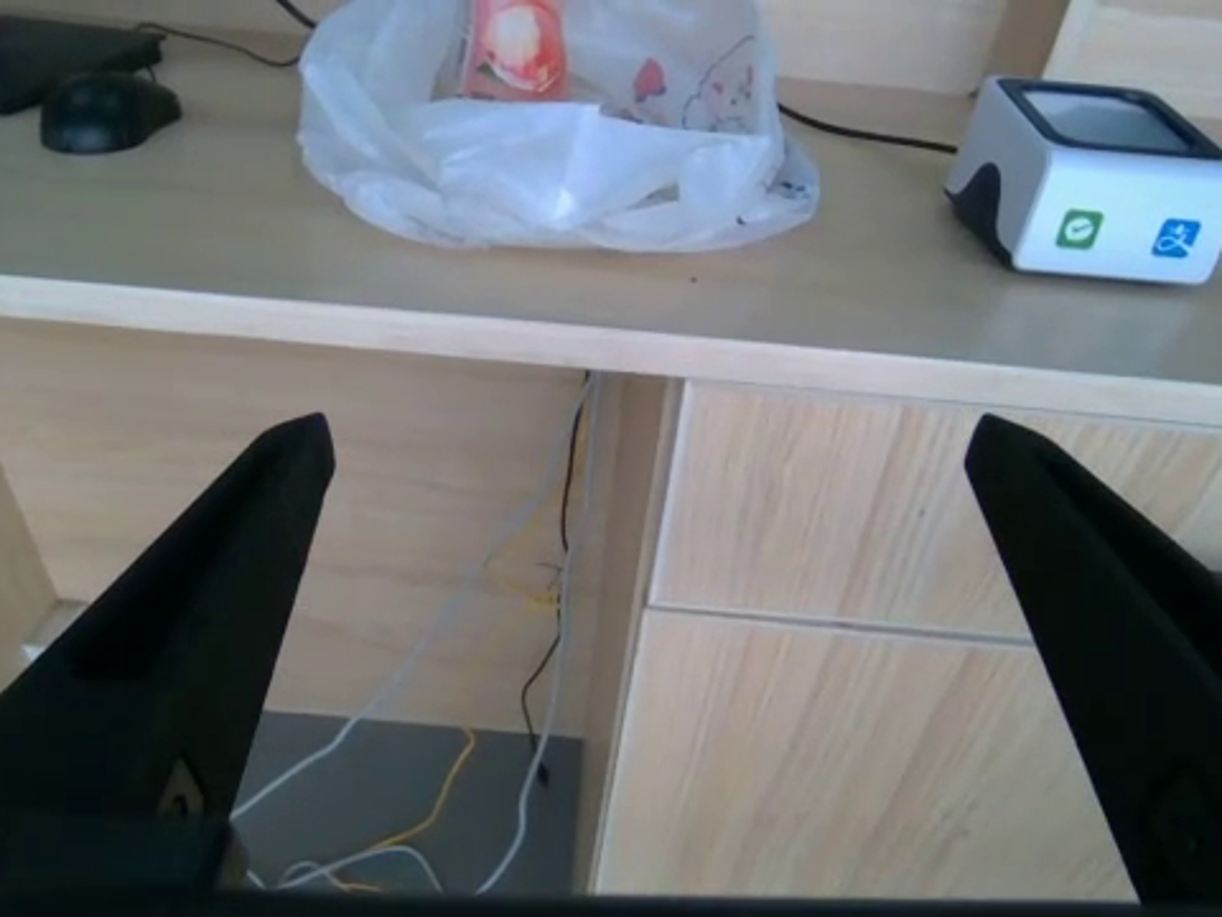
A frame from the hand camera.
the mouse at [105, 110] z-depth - 431mm
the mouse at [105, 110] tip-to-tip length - 72mm
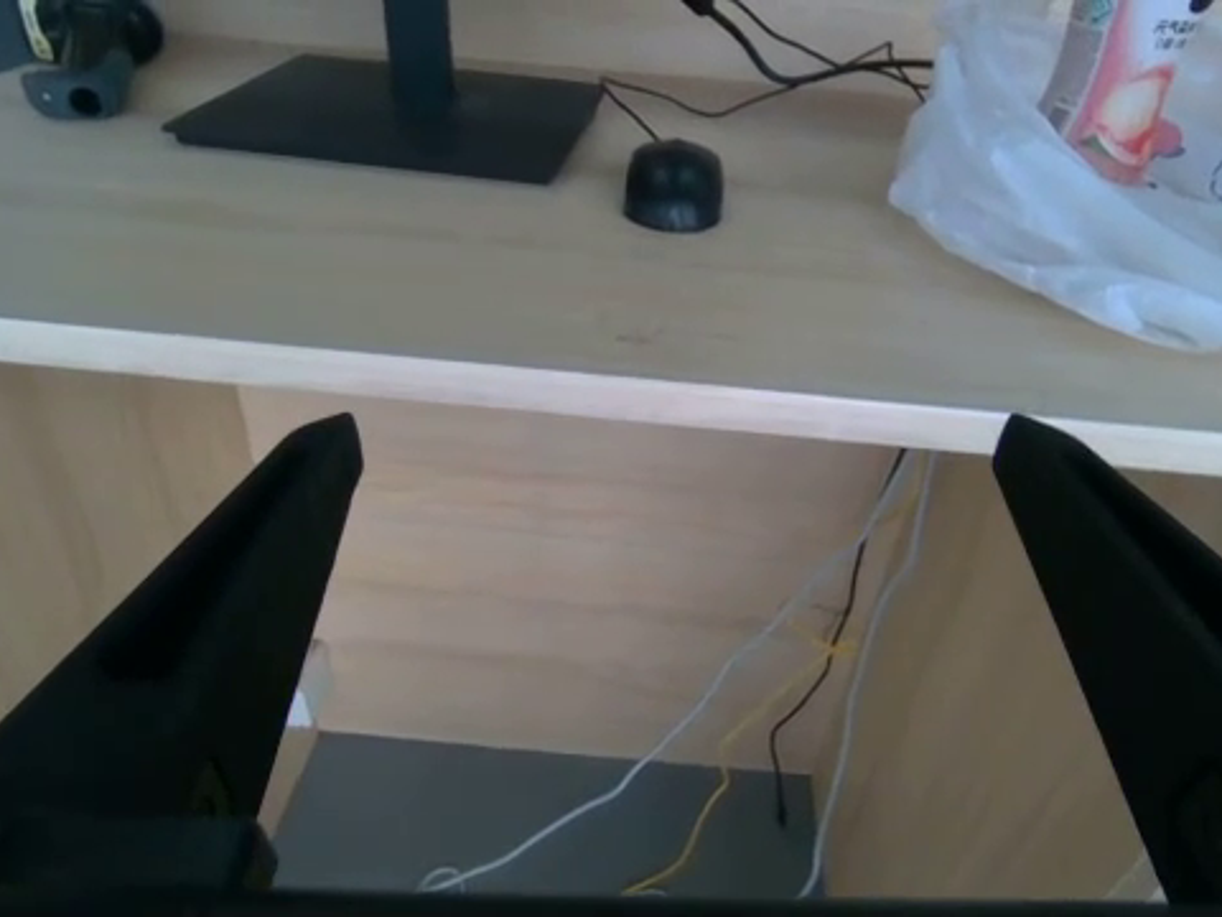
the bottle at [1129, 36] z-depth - 388mm
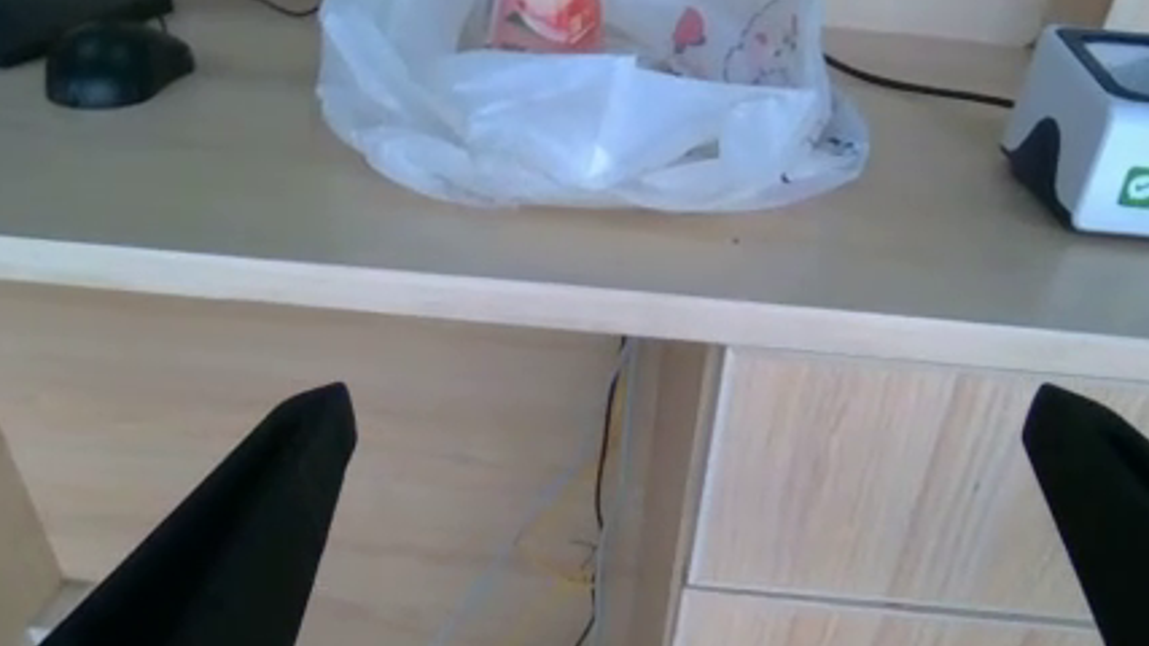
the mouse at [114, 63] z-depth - 431mm
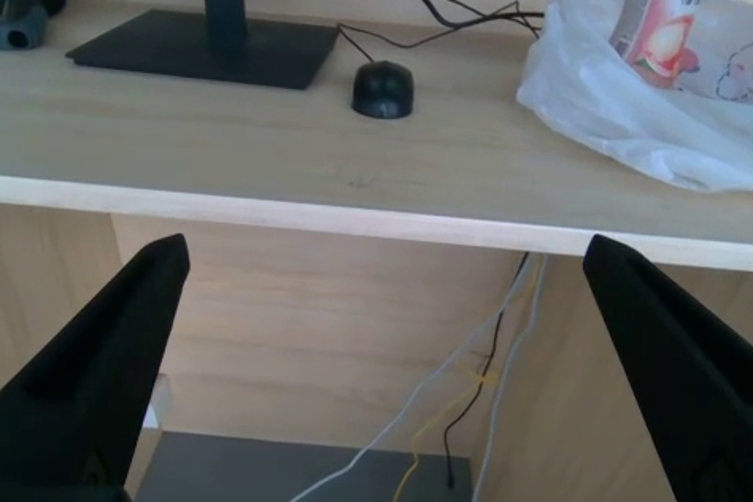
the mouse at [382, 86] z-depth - 408mm
